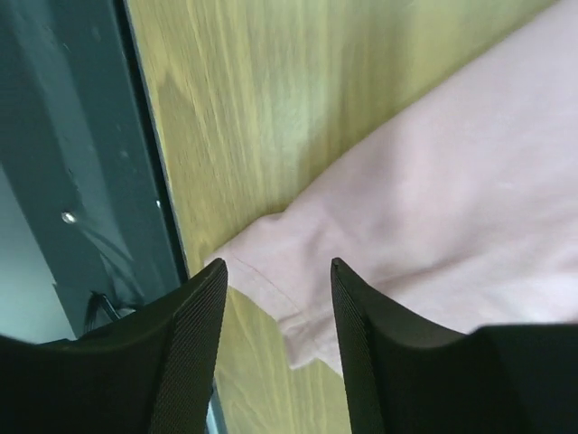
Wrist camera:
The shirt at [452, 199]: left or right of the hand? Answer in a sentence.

For alignment with the shirt at [452, 199], the direction of travel is right.

